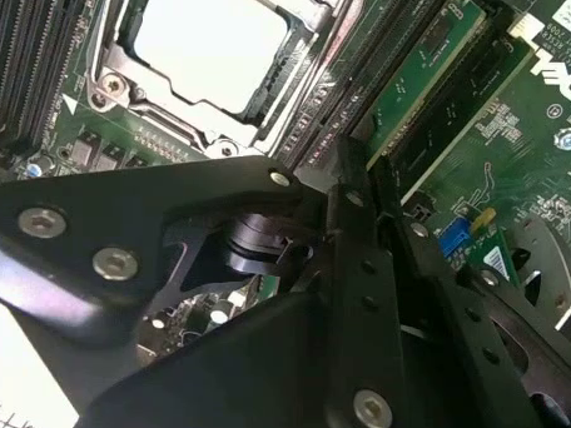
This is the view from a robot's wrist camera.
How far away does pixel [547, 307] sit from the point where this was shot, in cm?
12.8 centimetres

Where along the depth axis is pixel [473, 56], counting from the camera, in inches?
5.8 inches

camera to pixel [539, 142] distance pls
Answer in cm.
16.5 centimetres

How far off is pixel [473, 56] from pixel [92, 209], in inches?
4.7 inches

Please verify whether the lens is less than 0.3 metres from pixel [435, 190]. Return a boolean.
true

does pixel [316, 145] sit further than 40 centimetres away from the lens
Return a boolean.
false

